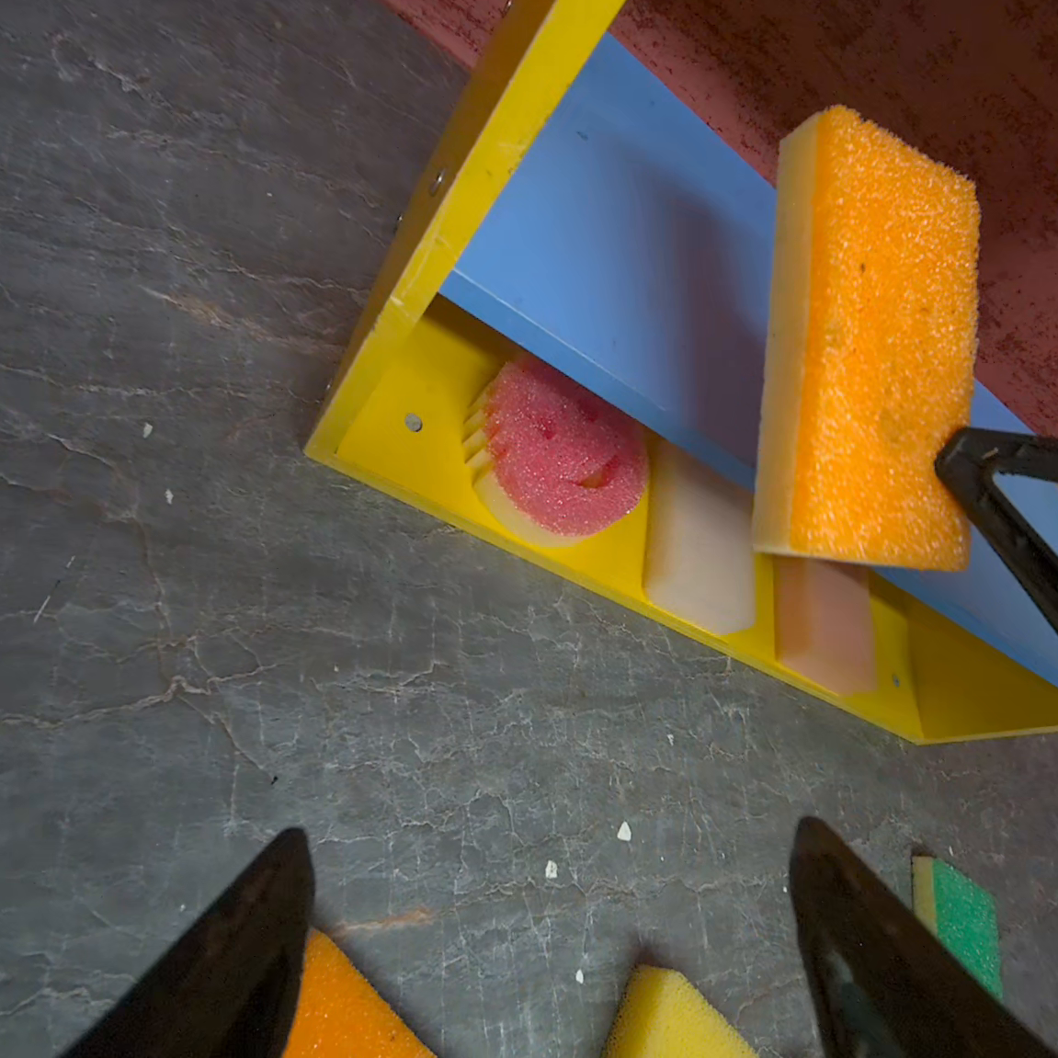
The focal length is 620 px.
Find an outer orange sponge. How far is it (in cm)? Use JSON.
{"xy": [868, 389], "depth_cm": 17.9}
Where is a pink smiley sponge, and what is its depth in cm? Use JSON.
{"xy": [555, 450], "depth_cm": 32.4}
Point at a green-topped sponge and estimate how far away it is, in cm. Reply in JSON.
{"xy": [954, 906], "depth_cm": 43.0}
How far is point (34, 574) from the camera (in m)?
0.226
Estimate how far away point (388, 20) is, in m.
0.449
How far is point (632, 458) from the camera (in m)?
0.355
